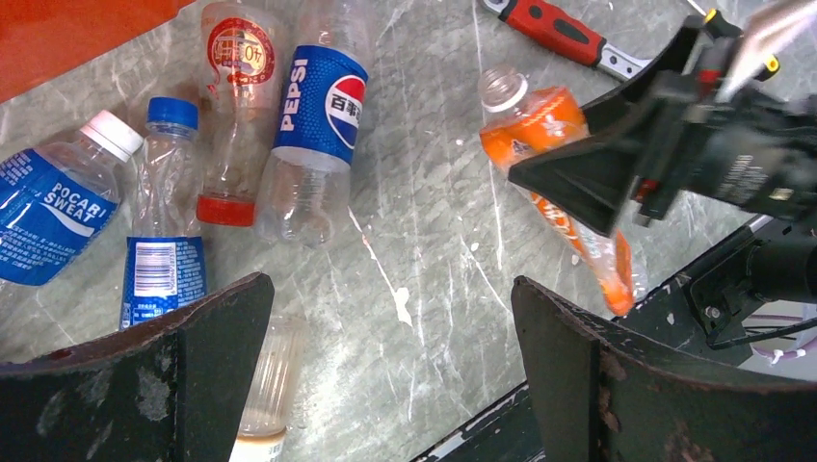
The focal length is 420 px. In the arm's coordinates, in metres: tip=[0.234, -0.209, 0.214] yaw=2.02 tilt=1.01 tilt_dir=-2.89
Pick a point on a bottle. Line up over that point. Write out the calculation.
Bottle: at (302, 204)
Where the gripper would land: (330, 275)
Gap right in the picture ≈ -0.027 m
Gap up in the picture ≈ 0.048 m
Picture right, in the arm's axes = (cos(yaw), sin(yaw)) = (cos(2.02), sin(2.02)) = (-0.434, 0.901)
Picture up, in the arm's axes = (-sin(yaw), cos(yaw)) = (-0.901, -0.434)
Move = gap right · picture right + gap up · picture up = -0.027 · (-0.434, 0.901) + 0.048 · (-0.901, -0.434) = (-0.032, -0.045) m
New position = tip + move = (0.234, -0.209) + (-0.032, -0.045) = (0.202, -0.254) m
Distance to move = √((-0.032)² + (-0.045)²) = 0.055 m
Lined up before moving (within 0.02 m)? 0.055 ≥ 0.02, so no
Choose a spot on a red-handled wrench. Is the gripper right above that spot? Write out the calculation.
Red-handled wrench: at (540, 19)
Where the gripper would land: (330, 275)
Gap right in the picture ≈ 0.184 m
Gap up in the picture ≈ 0.238 m
Picture right, in the arm's axes = (cos(yaw), sin(yaw)) = (cos(2.02), sin(2.02)) = (-0.434, 0.901)
Picture up, in the arm's axes = (-sin(yaw), cos(yaw)) = (-0.901, -0.434)
Move = gap right · picture right + gap up · picture up = 0.184 · (-0.434, 0.901) + 0.238 · (-0.901, -0.434) = (-0.294, 0.062) m
New position = tip + move = (0.234, -0.209) + (-0.294, 0.062) = (-0.060, -0.147) m
Distance to move = √((-0.294)² + 0.062²) = 0.300 m
Lined up (within 0.02 m)? 0.300 ≥ 0.02, so no
